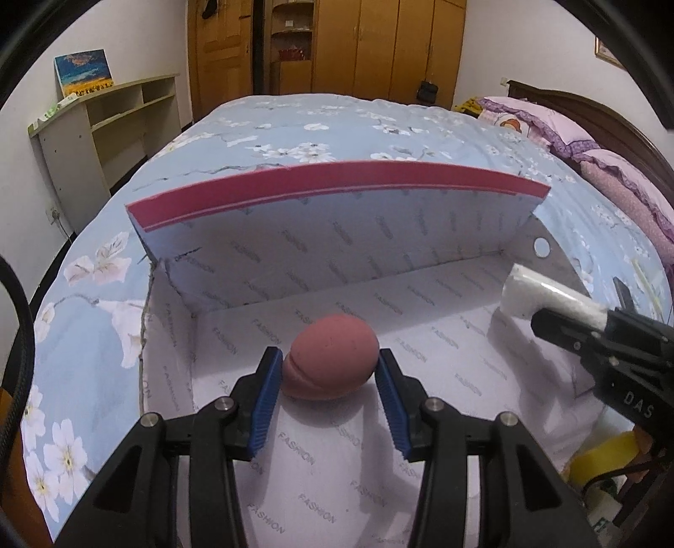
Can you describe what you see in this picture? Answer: My gripper's two jaws are around a pink, rounded object over an open white box printed with the word FASHION, set on a blue floral bed in a bedroom with wooden cabinets.
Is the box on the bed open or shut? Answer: Open
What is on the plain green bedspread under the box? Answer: The bedspread isn't plain green; it is light blue with a floral pattern, and the box is resting on it.
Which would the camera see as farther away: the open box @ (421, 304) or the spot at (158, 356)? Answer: The open box @ (421, 304).
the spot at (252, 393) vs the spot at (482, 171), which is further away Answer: The spot at (482, 171).
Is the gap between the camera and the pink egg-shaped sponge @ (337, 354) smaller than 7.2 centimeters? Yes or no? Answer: No.
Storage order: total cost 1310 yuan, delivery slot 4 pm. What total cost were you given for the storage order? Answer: The total cost of the storage order is 1310 yuan.
